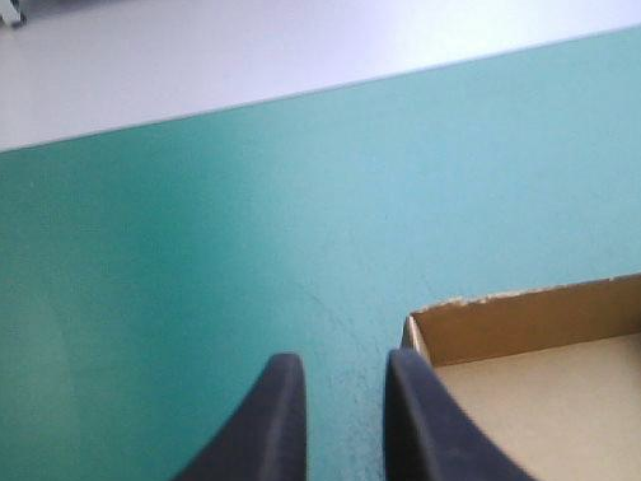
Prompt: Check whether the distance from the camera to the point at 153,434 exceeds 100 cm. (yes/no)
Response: no

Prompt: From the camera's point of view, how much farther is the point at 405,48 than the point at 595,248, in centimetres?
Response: 114.6

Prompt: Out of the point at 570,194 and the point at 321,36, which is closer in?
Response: point at 570,194

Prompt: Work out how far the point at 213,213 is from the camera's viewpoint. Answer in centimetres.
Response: 61.4

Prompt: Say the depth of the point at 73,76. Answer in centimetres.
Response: 174.4

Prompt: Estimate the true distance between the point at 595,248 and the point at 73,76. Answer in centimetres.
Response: 156.5

